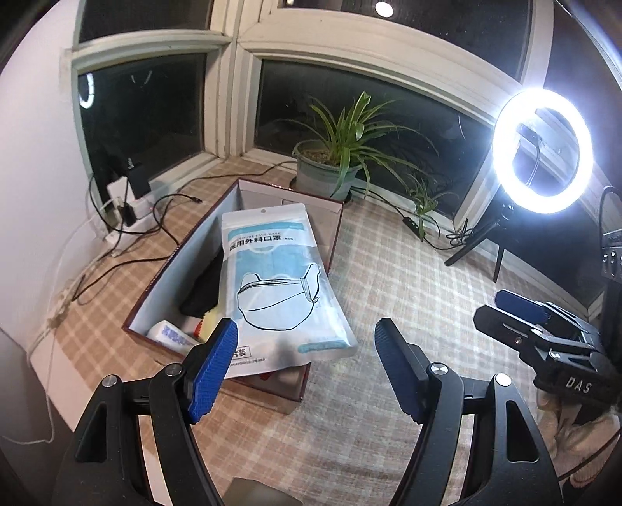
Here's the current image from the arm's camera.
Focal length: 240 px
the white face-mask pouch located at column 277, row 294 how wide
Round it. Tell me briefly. I'd say 11cm.
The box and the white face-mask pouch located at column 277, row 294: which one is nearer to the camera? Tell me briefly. The white face-mask pouch is nearer.
